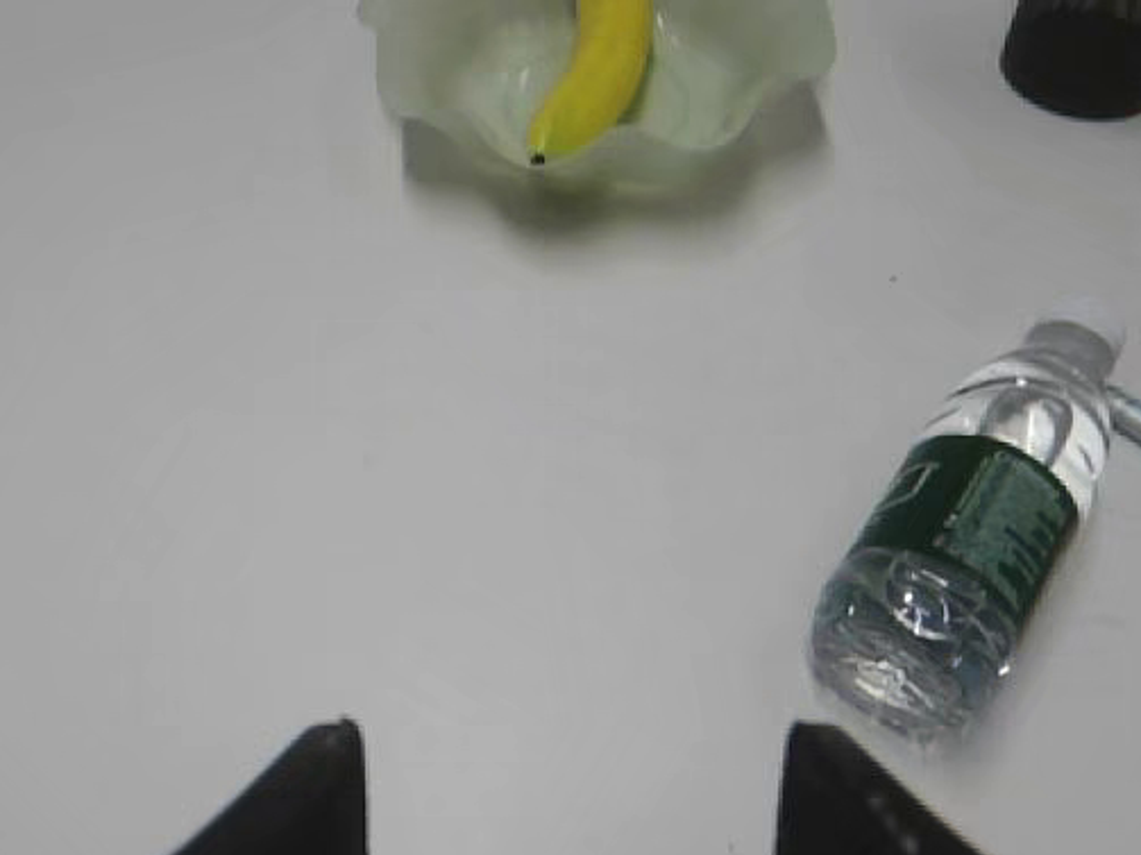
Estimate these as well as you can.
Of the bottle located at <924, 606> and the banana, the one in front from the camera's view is the bottle.
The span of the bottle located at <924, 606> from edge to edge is 2.2 inches.
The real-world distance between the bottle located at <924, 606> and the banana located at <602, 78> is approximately 12.0 inches.
